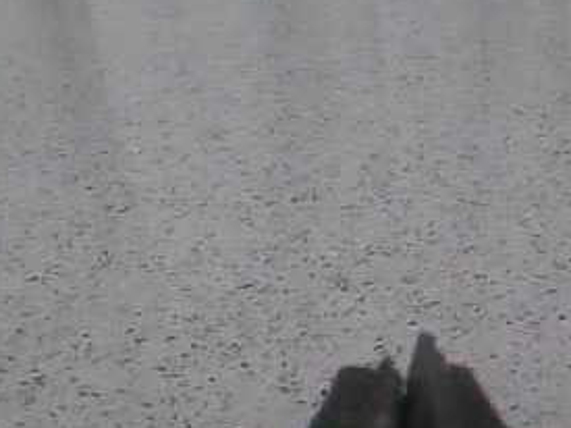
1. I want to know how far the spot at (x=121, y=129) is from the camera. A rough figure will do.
44 cm
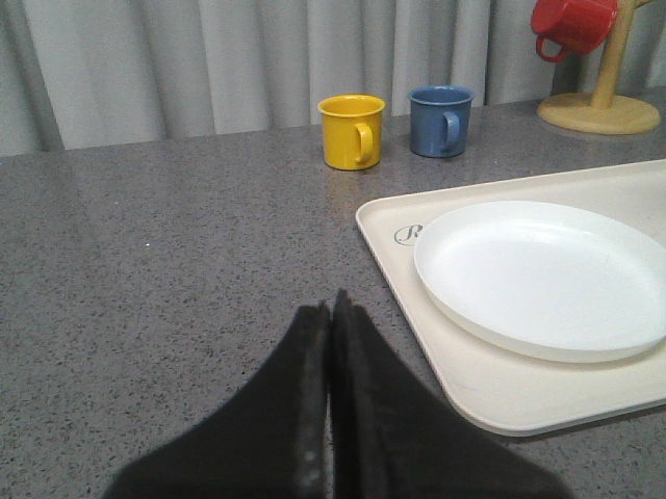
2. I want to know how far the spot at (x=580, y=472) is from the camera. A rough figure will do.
25 cm
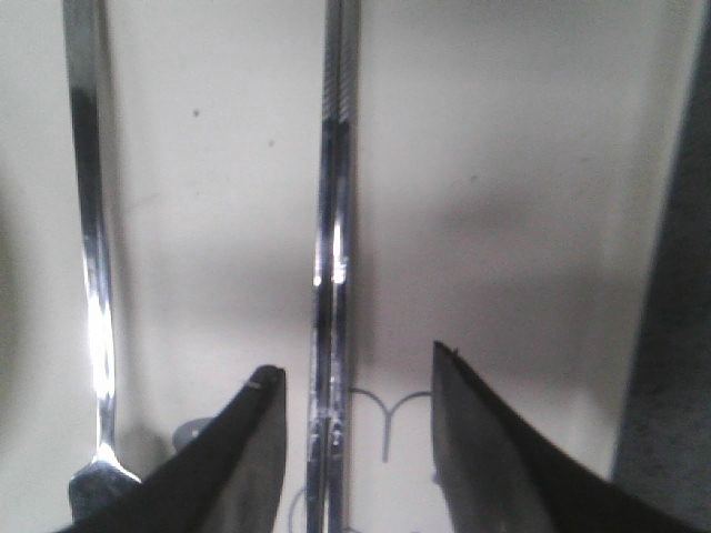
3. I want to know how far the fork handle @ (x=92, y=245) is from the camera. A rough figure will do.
16 cm
